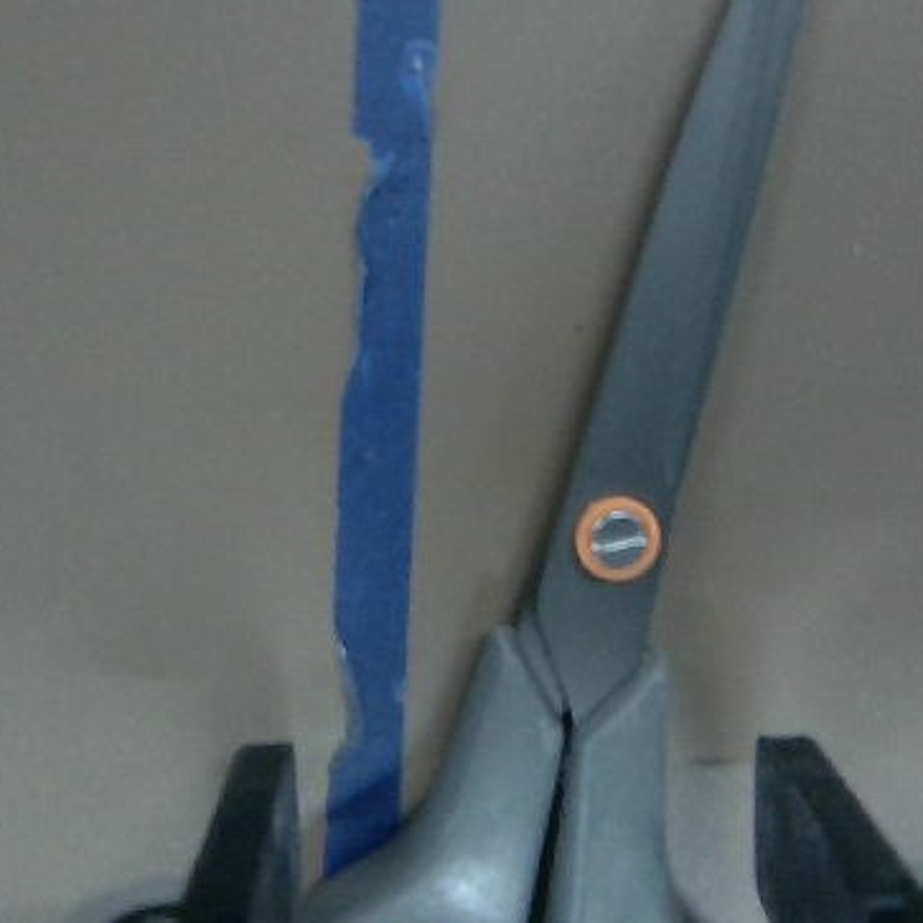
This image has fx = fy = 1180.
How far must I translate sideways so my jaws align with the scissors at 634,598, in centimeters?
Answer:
1.3cm to the right
